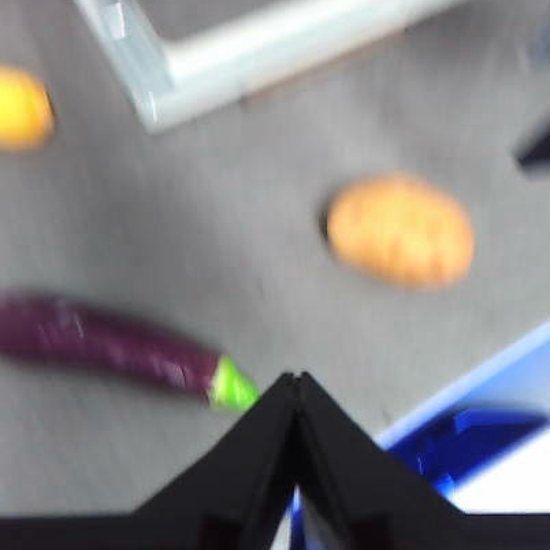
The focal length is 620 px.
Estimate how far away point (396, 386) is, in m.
0.392
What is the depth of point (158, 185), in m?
0.432
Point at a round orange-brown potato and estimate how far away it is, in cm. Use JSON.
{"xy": [396, 226], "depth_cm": 39.3}
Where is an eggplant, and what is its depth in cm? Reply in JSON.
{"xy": [45, 329], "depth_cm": 34.8}
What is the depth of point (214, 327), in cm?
39.9
